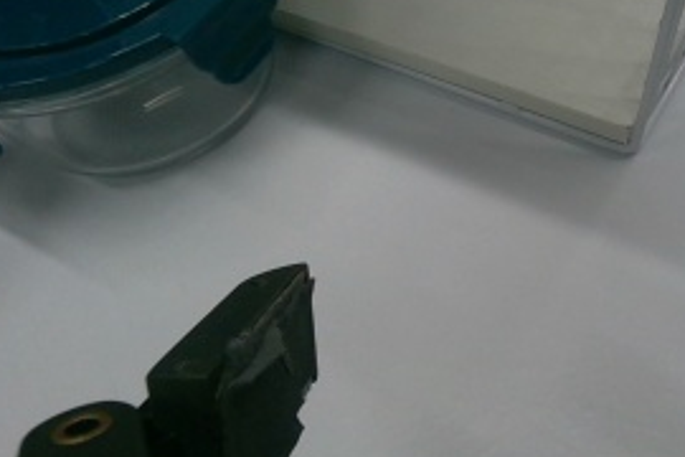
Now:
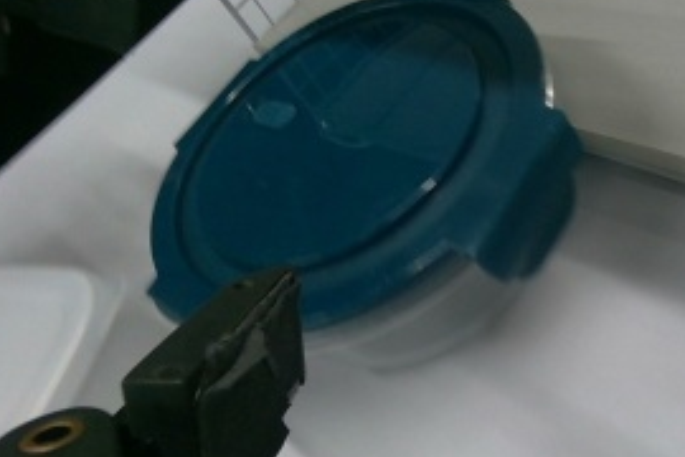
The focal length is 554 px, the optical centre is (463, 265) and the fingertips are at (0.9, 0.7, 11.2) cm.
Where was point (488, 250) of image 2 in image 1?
[194, 42]
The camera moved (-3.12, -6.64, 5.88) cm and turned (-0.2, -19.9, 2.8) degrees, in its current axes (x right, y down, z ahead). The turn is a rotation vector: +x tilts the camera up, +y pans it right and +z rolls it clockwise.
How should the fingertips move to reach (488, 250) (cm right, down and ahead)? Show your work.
Same point in image 1: (194, 42)
Lens distortion: small
Without the rotation = (194, 42) rotated by (0.2, 19.9, -2.8) degrees = (395, 69)
Shift in y = 69 − 250 = -181 px
Pixels from centre = 69 − 265 = -196 px
Depth = (focal length × move down − pixels from centre × move ahead) ÷ shift = (554 × (-6.64) − (-196) × 5.88) ÷ (-181) = (-3678.56 − (-1152.48)) ÷ (-181) = -2526.08 ÷ (-181) = 14.0 cm
Right of the camera = (x − centre x) × depth ÷ focal length = (488 − 463) × 14.0 ÷ 554 = 0.6 cm
Down from the camera = (y − centre y) × depth ÷ focal length = (250 − 265) × 14.0 ÷ 554 = -0.4 cm
From the fingertips = (right, down, depth) − fingertips = (0.6, -0.4, 14.0) − (0.9, 0.7, 11.2) = (-0.3, -1.1, 2.8) cm
Would closing now pinch that exact spot? no
